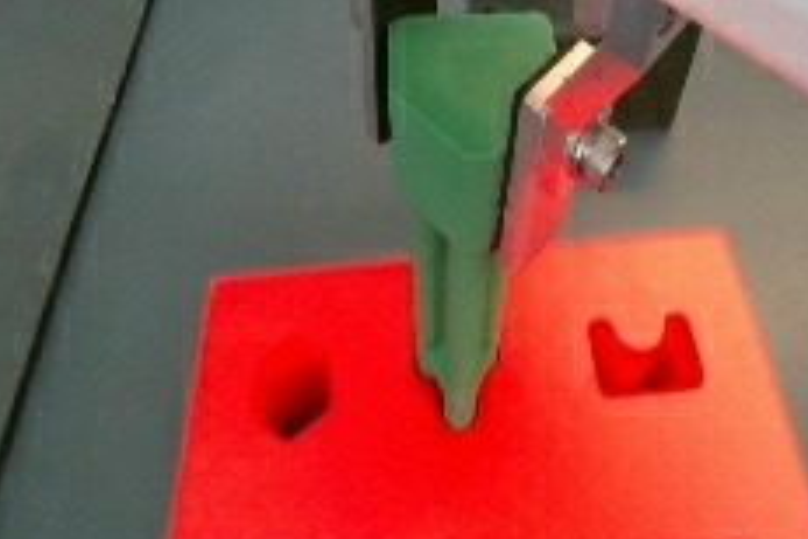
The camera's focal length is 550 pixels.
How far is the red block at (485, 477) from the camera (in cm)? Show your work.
Physical size ≈ 22.7 cm
Edges: (183, 477), (806, 477)
Size in pixels = 806 − 183 = 623 px
Depth = focal length × physical size ÷ size in pixels = 550 × 22.7 ÷ 623 = 20.0 cm
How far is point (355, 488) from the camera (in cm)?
20.2
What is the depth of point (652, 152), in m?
0.33
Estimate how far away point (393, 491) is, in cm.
20.0
